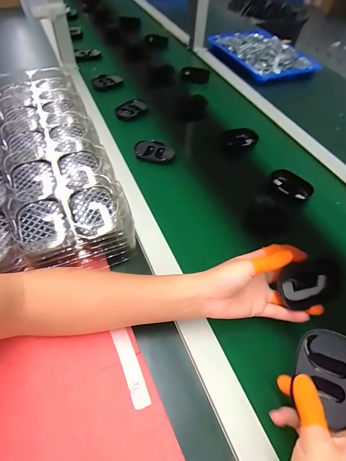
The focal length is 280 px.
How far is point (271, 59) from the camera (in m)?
0.91
